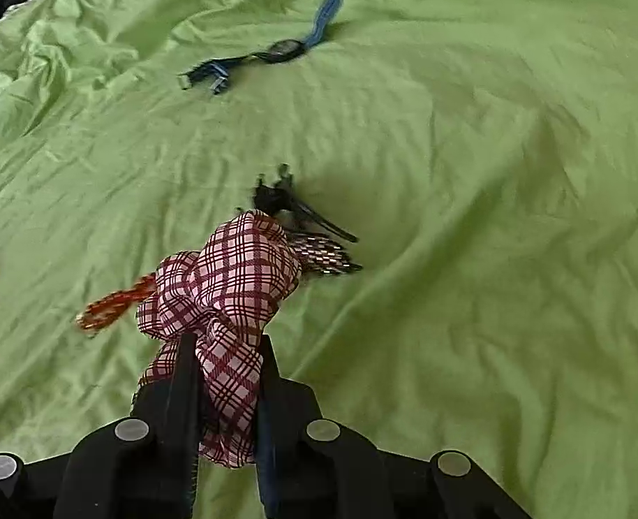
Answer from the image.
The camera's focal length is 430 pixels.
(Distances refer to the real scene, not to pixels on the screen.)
how far away is the spot at pixel x=322, y=206 from the spot at pixel x=190, y=78
Tell me briefly.
The distance is about 27.4 cm.
Distance of the spot at pixel x=185, y=170 from the lens? Tell me briefly.
Looks like 35.9 cm.
Determine whether the spot at pixel x=322, y=206 is positioned farther from the camera than the spot at pixel x=428, y=479. Yes or no?
yes
Which sits closer to the camera, the spot at pixel x=263, y=228 or the spot at pixel x=5, y=203, in this frame? Tell me briefly.
Going with the spot at pixel x=263, y=228.
From this vantage point, how far off is the spot at pixel x=274, y=51? Tell me briefly.
Depth: 45.5 cm.
